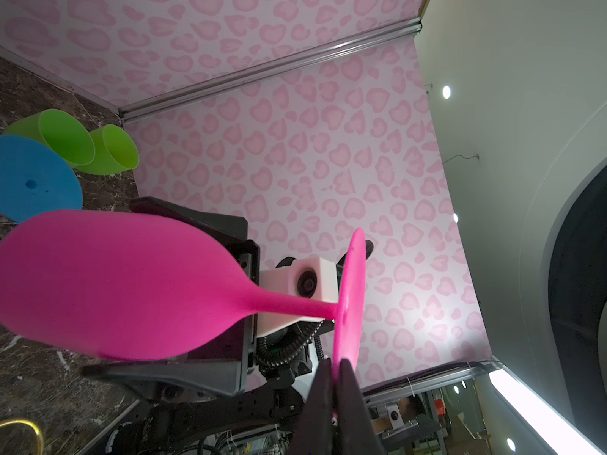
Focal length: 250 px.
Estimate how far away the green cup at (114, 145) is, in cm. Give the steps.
Physical size ≈ 9.7 cm
Edges: (104, 175), (121, 128)
Size in pixels = √((121 - 104)² + (175 - 128)²) = 50 px
Depth = focal length · physical size / size in pixels = 250 · 9.7 / 50 = 48.5 cm
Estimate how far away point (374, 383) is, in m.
0.837
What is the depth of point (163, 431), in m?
0.475
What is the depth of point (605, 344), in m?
1.651
